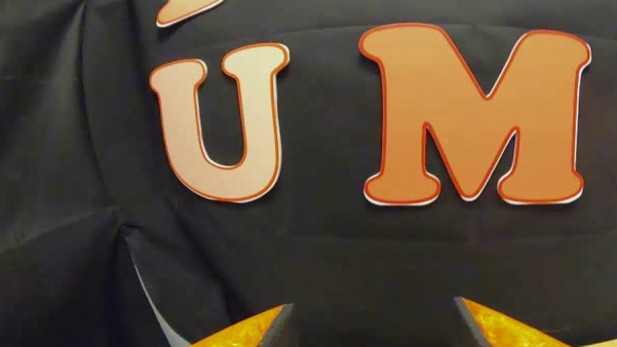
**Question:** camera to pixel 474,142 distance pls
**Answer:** Roughly 435 mm from the viewpoint.

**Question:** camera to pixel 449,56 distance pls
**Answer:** Roughly 424 mm from the viewpoint.

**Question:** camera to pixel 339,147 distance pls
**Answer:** Roughly 512 mm from the viewpoint.

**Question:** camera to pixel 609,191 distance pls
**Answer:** Roughly 367 mm from the viewpoint.

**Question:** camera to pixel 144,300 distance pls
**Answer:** Roughly 824 mm from the viewpoint.

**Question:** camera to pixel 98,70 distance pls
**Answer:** Roughly 699 mm from the viewpoint.

